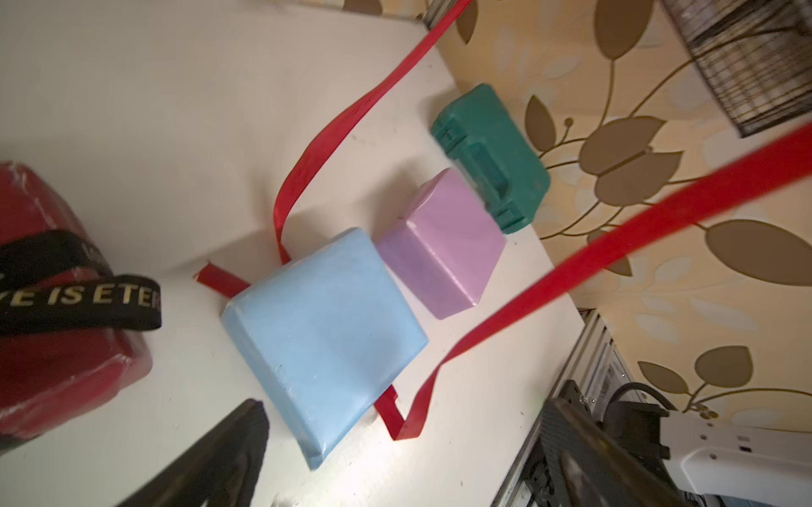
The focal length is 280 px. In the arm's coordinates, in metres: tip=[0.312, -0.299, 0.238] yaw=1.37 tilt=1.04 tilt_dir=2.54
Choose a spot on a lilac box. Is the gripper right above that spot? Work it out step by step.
Lilac box: pixel (441, 249)
Where the gripper would land: (295, 405)
Error right in the image ≈ 0.138 m
Error up in the image ≈ 0.150 m
Image right, in the arm's axes = (cos(yaw), sin(yaw)) = (cos(1.37), sin(1.37)) = (0.199, 0.980)
Image up, in the arm's axes = (-sin(yaw), cos(yaw)) = (-0.980, 0.199)
Move = error right * image right + error up * image up = 0.138 * (0.199, 0.980) + 0.150 * (-0.980, 0.199) = (-0.120, 0.165) m
Goal = tip + move = (0.312, -0.299) + (-0.120, 0.165) = (0.192, -0.134) m
Distance to move = sqrt((-0.120)^2 + 0.165^2) = 0.204 m
Lined up (within 0.02 m)? 0.204 >= 0.02, so no
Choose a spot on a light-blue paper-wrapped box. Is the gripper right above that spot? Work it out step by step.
Light-blue paper-wrapped box: pixel (325, 330)
Where the gripper would land: (295, 405)
Error right in the image ≈ 0.015 m
Error up in the image ≈ 0.051 m
Image right, in the arm's axes = (cos(yaw), sin(yaw)) = (cos(1.37), sin(1.37)) = (0.199, 0.980)
Image up, in the arm's axes = (-sin(yaw), cos(yaw)) = (-0.980, 0.199)
Move = error right * image right + error up * image up = 0.015 * (0.199, 0.980) + 0.051 * (-0.980, 0.199) = (-0.047, 0.025) m
Goal = tip + move = (0.312, -0.299) + (-0.047, 0.025) = (0.265, -0.274) m
Distance to move = sqrt((-0.047)^2 + 0.025^2) = 0.053 m
Lined up (within 0.02 m)? 0.053 >= 0.02, so no
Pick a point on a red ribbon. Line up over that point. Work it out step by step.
Red ribbon: pixel (731, 189)
Where the gripper would land: (295, 405)
Error right in the image ≈ 0.059 m
Error up in the image ≈ 0.057 m
Image right, in the arm's axes = (cos(yaw), sin(yaw)) = (cos(1.37), sin(1.37)) = (0.199, 0.980)
Image up, in the arm's axes = (-sin(yaw), cos(yaw)) = (-0.980, 0.199)
Move = error right * image right + error up * image up = 0.059 * (0.199, 0.980) + 0.057 * (-0.980, 0.199) = (-0.044, 0.069) m
Goal = tip + move = (0.312, -0.299) + (-0.044, 0.069) = (0.268, -0.230) m
Distance to move = sqrt((-0.044)^2 + 0.069^2) = 0.082 m
Lined up before the move (within 0.02 m)? 0.082 >= 0.02, so no
